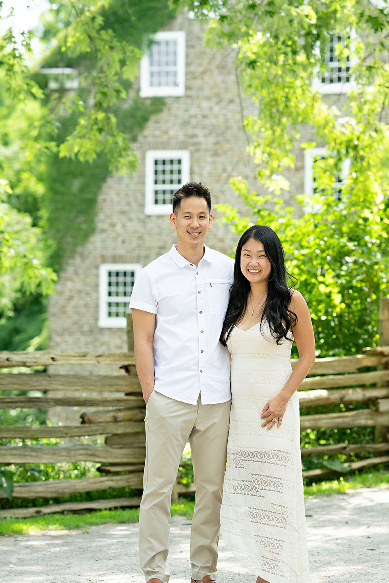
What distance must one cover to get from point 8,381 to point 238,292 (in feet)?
10.4

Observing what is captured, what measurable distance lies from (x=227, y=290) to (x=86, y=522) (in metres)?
3.01

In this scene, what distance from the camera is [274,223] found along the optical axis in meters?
9.01

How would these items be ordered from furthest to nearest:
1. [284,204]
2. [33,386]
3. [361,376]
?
[284,204] > [361,376] > [33,386]

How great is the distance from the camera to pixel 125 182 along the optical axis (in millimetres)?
19435

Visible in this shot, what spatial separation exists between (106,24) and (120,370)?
1192 cm

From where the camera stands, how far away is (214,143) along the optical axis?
19.0 metres

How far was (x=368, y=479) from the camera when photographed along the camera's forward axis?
7.74 meters

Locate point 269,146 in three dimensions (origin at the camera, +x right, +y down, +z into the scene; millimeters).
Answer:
(1001, -1931, 10117)

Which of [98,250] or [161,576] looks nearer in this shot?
[161,576]

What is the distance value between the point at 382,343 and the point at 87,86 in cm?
1348

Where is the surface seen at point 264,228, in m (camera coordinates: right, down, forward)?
(0.37, -0.34, 4.03)

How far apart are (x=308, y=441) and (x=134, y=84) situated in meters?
13.3

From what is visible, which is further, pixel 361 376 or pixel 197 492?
pixel 361 376

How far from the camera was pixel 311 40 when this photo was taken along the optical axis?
7.96 metres

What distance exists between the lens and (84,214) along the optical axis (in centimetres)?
1965

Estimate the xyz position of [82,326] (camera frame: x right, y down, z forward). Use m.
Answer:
(-2.87, 0.89, 19.47)

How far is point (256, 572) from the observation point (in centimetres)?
385

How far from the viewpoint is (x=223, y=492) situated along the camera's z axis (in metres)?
4.03

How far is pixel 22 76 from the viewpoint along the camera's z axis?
30.3ft

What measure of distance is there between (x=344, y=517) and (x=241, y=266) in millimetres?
3081

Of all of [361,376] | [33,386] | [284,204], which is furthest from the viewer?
[284,204]

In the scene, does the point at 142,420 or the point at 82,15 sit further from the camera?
the point at 82,15
